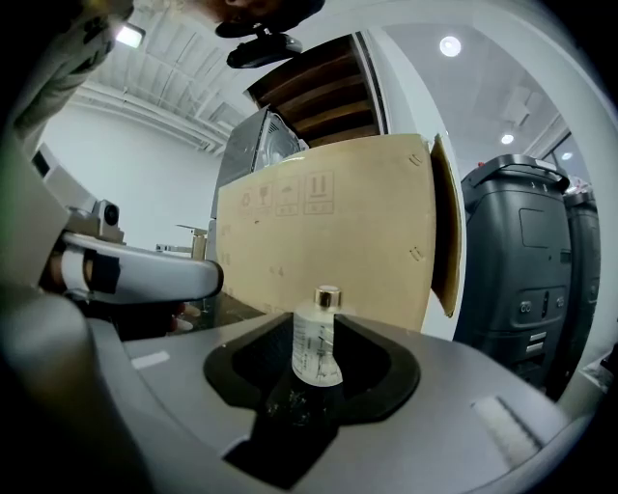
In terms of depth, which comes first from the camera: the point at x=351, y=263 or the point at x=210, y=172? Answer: the point at x=351, y=263
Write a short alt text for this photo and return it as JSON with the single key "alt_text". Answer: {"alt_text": "Fisheye view of a cardboard box in a white room, with dark plastic bins to the right and grey equipment in the foreground."}
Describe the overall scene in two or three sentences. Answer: A fisheye view shows an indoor space with white walls, an exposed ceiling and bright lights. A big tan carton with printed handling symbols stands in the middle, with dark plastic bins to the right and a pale mechanical arm-like part to the left. In the foreground, a small pale bottle-like object with a metallic top sits over a black piece on a grey surface.
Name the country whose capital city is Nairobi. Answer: Kenya
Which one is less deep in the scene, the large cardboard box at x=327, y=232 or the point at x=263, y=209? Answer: the large cardboard box at x=327, y=232
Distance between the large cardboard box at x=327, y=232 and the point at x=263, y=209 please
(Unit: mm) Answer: 142 millimetres
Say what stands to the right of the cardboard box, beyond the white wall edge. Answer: Dark grey plastic bins
